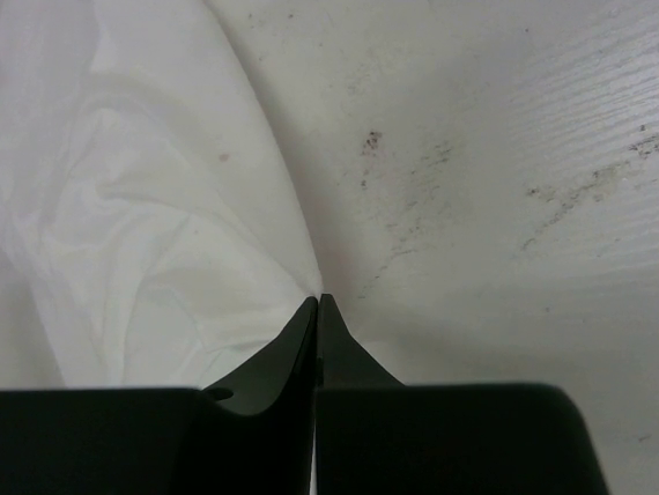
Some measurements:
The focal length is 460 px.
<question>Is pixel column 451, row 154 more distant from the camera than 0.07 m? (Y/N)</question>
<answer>Y</answer>
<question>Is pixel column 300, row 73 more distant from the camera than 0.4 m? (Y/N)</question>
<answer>N</answer>
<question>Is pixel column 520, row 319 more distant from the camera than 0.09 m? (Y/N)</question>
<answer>Y</answer>
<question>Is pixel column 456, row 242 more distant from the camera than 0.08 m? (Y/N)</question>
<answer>Y</answer>
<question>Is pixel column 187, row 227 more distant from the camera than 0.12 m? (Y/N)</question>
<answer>Y</answer>
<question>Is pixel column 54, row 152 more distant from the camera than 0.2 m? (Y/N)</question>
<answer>Y</answer>
